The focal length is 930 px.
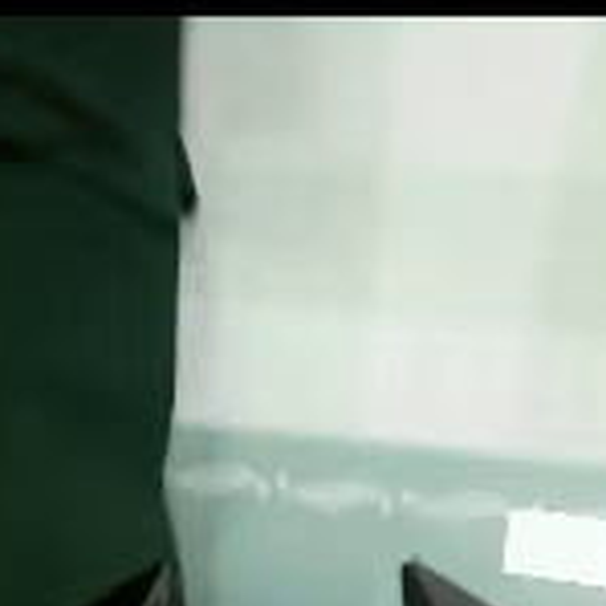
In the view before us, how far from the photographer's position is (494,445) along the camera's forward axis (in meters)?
0.249

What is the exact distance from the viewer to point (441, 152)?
0.719 ft

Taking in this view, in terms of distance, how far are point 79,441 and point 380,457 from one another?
89 mm

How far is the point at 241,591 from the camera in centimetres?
28.7

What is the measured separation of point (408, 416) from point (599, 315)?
0.182 ft

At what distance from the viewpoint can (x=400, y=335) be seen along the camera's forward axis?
0.240 metres

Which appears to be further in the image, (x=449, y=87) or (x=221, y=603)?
(x=221, y=603)

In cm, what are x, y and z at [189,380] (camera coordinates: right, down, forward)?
(-3.2, 2.1, 25.8)

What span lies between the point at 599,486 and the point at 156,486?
12.6 cm

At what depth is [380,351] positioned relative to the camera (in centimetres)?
24.3

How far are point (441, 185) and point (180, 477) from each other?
11.6 cm

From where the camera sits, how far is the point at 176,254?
9.50 inches

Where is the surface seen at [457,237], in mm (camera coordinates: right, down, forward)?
(37, -15, 227)

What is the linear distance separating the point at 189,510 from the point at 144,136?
0.114 meters

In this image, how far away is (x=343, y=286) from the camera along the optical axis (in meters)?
0.237

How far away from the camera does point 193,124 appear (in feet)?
0.741

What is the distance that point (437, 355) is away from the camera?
241 mm

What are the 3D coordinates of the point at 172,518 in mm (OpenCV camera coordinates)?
(-40, 66, 280)

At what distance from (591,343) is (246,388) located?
91 millimetres
